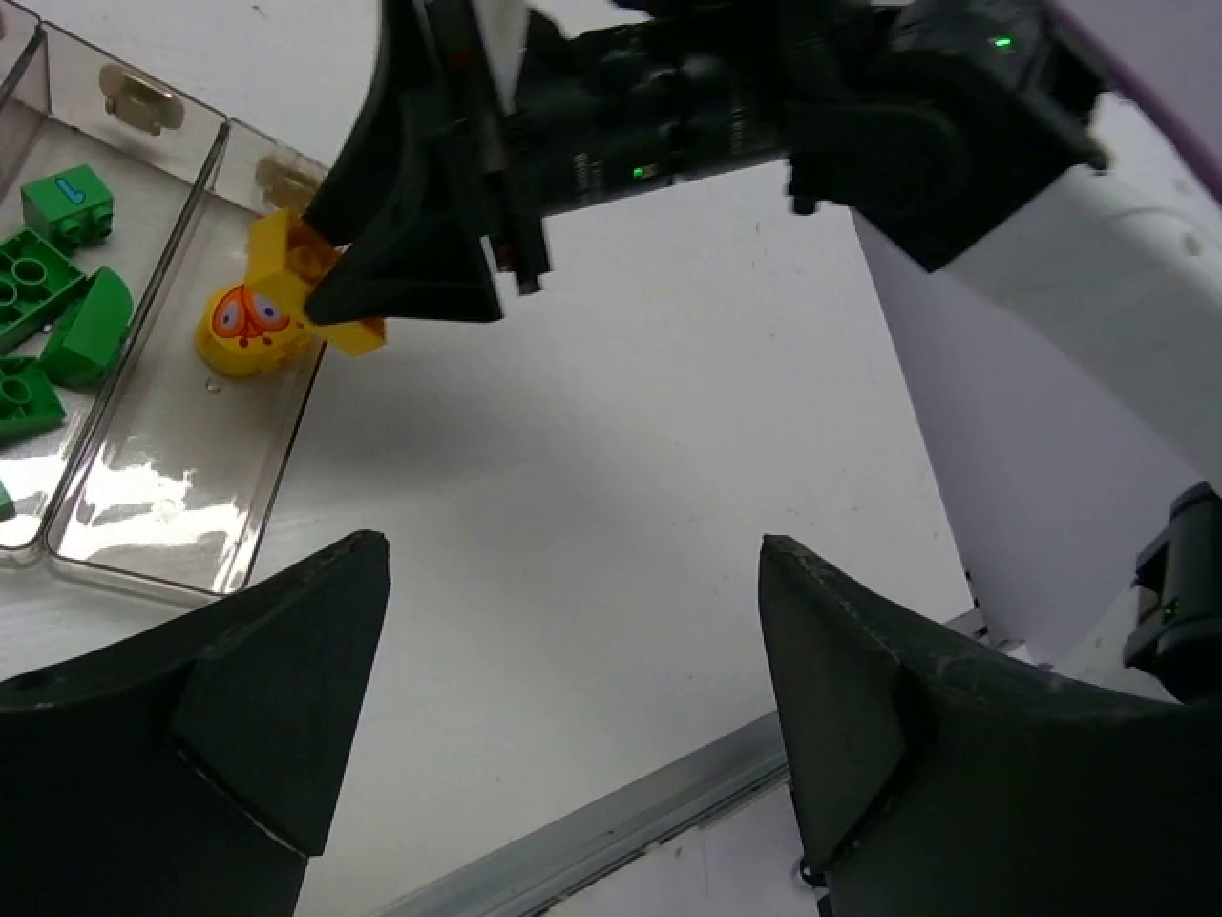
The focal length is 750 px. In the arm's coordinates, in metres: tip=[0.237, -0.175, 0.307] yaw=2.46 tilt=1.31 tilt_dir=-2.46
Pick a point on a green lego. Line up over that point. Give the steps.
Green lego: pixel (65, 205)
Spot straight below the gripper: (241, 665)
Error right in the image: about -0.117 m
Error up in the image: about 0.198 m
Image right, in the arm's axes = (cos(yaw), sin(yaw)) = (cos(2.46), sin(2.46)) = (-0.777, 0.630)
Image up, in the arm's axes = (-sin(yaw), cos(yaw)) = (-0.630, -0.777)
Move = error right * image right + error up * image up = -0.117 * (-0.777, 0.630) + 0.198 * (-0.630, -0.777) = (-0.034, -0.228) m
Target = tip + move = (0.237, -0.175) + (-0.034, -0.228) = (0.203, -0.403) m
Length of the move = sqrt((-0.034)^2 + (-0.228)^2) = 0.231 m
Lined up to begin with (within 0.02 m)? 0.231 >= 0.02, so no
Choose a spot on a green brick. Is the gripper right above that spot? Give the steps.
Green brick: pixel (86, 339)
Spot straight below the gripper: (241, 665)
Error right in the image: about -0.096 m
Error up in the image: about 0.134 m
Image right, in the arm's axes = (cos(yaw), sin(yaw)) = (cos(2.46), sin(2.46)) = (-0.777, 0.630)
Image up, in the arm's axes = (-sin(yaw), cos(yaw)) = (-0.630, -0.777)
Move = error right * image right + error up * image up = -0.096 * (-0.777, 0.630) + 0.134 * (-0.630, -0.777) = (-0.010, -0.165) m
Target = tip + move = (0.237, -0.175) + (-0.010, -0.165) = (0.227, -0.340) m
Length of the move = sqrt((-0.010)^2 + (-0.165)^2) = 0.165 m
Lined up (within 0.02 m)? 0.165 >= 0.02, so no
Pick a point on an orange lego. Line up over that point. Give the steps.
Orange lego: pixel (291, 256)
Spot straight below the gripper: (241, 665)
Error right in the image: about -0.034 m (as if seen from straight overhead; perspective puts the point's pixel right of the landing spot)
Error up in the image: about 0.144 m
Image right, in the arm's axes = (cos(yaw), sin(yaw)) = (cos(2.46), sin(2.46)) = (-0.777, 0.630)
Image up, in the arm's axes = (-sin(yaw), cos(yaw)) = (-0.630, -0.777)
Move = error right * image right + error up * image up = -0.034 * (-0.777, 0.630) + 0.144 * (-0.630, -0.777) = (-0.064, -0.133) m
Target = tip + move = (0.237, -0.175) + (-0.064, -0.133) = (0.173, -0.308) m
Length of the move = sqrt((-0.064)^2 + (-0.133)^2) = 0.148 m
Lined up to begin with (within 0.02 m)? 0.148 >= 0.02, so no
